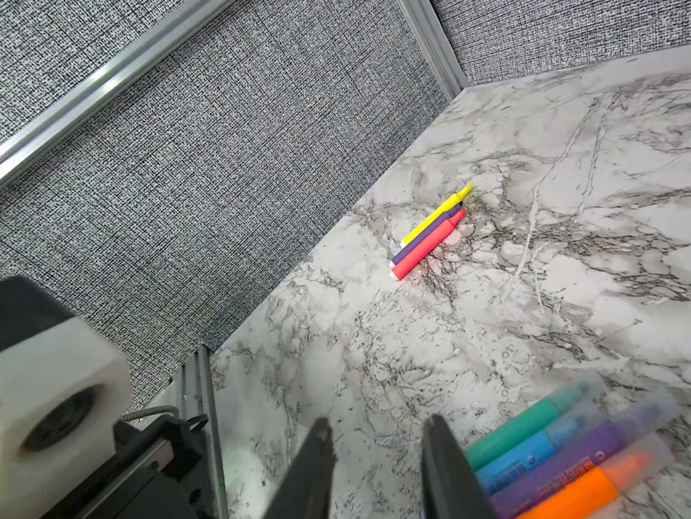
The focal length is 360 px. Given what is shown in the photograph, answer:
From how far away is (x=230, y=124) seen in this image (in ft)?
2.093

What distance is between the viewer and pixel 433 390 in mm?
312

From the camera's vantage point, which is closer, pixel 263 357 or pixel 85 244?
pixel 263 357

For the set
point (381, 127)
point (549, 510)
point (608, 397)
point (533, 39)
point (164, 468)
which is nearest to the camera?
point (164, 468)

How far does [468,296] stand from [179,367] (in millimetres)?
568

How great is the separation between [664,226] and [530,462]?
0.204 metres

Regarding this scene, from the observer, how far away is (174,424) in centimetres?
17.7

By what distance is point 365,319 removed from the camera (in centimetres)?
43.8

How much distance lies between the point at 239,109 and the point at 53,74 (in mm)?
249

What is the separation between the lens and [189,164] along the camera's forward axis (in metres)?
0.628

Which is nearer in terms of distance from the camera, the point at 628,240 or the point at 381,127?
the point at 628,240

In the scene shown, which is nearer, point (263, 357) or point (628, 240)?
point (628, 240)

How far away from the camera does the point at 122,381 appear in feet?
0.373

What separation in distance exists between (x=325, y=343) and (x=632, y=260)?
0.334 metres

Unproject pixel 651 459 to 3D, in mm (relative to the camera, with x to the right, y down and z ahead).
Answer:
(167, 101, 184)

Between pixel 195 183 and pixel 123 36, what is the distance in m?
0.221

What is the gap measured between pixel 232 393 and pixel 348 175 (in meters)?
0.433

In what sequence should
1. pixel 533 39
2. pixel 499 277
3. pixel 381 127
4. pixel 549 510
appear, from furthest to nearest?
pixel 381 127
pixel 533 39
pixel 499 277
pixel 549 510

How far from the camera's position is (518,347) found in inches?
11.20

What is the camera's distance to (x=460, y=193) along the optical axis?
0.460 meters

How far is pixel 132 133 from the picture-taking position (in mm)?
589

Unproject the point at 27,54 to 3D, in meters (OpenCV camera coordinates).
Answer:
(-0.434, -0.265, 0.524)

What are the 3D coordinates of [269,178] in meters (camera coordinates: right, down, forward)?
(-0.140, -0.143, 0.684)
